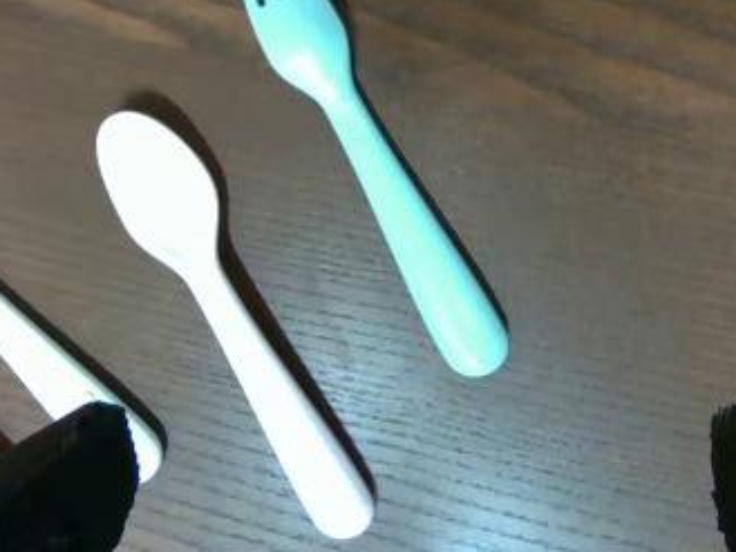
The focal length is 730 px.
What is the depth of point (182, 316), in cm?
24.7
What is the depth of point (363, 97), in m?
0.24
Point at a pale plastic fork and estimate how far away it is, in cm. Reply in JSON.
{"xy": [298, 25], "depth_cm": 22.8}
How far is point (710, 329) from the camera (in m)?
0.24
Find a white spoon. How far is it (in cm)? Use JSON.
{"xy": [153, 170], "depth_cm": 23.5}
